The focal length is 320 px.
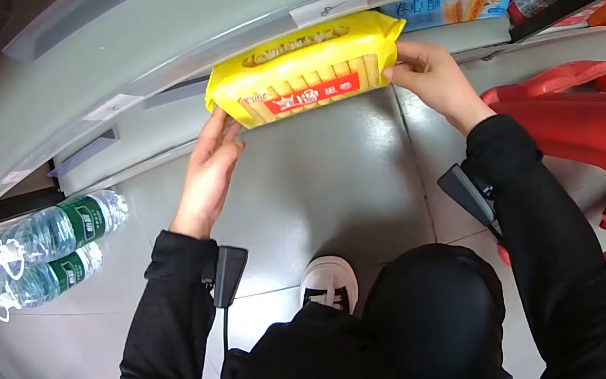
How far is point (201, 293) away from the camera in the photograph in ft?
1.017

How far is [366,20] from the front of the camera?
0.958ft

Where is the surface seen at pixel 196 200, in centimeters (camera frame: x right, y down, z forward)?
(-10.8, 1.2, 30.8)

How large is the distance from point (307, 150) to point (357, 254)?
0.222 metres

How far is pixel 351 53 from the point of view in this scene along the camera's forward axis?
0.952 feet

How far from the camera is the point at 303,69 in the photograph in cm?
30.8

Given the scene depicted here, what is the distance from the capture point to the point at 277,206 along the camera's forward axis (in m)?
0.590

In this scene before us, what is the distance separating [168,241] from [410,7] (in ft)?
1.290

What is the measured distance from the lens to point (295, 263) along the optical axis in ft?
2.018

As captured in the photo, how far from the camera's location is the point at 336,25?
0.303 m

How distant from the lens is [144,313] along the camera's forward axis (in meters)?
0.265

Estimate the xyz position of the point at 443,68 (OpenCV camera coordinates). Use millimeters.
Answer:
(139, -118, 273)

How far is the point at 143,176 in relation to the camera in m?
0.642

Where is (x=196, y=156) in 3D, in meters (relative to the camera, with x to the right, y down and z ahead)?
(-0.113, -0.035, 0.320)

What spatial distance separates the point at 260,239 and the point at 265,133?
0.202 metres
